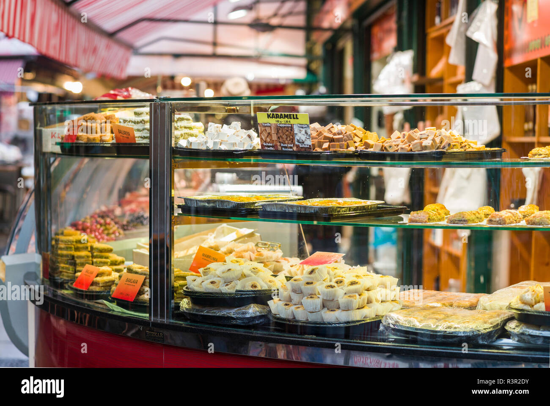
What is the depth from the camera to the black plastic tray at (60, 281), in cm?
312.1
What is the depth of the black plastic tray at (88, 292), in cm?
289.5
